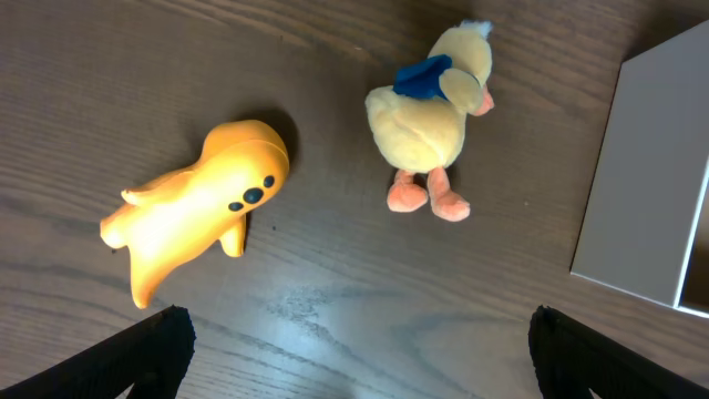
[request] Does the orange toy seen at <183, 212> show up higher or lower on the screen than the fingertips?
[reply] Higher
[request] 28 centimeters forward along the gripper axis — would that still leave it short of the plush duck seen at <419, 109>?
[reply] No
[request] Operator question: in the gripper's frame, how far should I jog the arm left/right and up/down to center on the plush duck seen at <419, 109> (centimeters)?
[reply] Right 4.2 centimeters, up 2.0 centimeters
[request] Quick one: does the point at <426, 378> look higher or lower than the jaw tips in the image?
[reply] Lower
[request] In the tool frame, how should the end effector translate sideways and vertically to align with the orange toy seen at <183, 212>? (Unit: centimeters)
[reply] Left 11.5 centimeters, down 4.0 centimeters
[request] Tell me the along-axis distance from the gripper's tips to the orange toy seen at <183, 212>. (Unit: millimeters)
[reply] 140 millimeters
